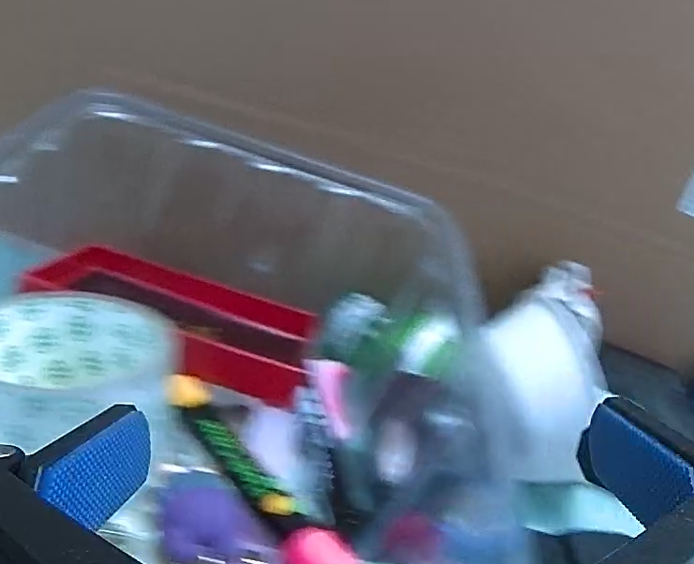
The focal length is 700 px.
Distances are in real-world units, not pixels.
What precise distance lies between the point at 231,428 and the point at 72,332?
0.080 metres

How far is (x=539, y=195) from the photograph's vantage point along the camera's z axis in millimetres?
416

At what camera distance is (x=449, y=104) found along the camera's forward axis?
1.263 ft

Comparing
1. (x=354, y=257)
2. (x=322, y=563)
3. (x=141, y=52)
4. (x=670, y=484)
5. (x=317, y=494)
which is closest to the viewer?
(x=670, y=484)

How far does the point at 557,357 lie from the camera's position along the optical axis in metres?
0.352

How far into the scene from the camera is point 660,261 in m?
0.444

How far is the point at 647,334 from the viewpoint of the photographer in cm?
47.7

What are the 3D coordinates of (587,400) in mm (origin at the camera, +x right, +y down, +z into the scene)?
(123, 62, 344)

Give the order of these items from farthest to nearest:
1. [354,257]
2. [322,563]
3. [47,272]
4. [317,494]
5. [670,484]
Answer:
[354,257] → [47,272] → [317,494] → [322,563] → [670,484]

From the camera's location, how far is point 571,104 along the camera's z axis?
385 millimetres

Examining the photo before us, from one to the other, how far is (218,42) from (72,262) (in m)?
0.145

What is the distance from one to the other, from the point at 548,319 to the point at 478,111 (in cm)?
12.4

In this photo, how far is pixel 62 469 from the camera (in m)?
0.103

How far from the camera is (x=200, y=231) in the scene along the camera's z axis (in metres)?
0.393

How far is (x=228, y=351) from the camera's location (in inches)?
11.83

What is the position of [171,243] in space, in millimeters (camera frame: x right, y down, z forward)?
(-101, -22, 396)

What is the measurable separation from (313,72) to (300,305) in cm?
13.9

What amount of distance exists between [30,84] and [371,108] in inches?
8.04

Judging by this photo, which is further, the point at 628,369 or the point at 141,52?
the point at 628,369

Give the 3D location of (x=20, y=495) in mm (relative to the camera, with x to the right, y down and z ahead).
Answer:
(-44, 29, 84)

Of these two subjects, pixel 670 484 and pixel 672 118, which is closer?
pixel 670 484

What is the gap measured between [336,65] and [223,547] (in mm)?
261
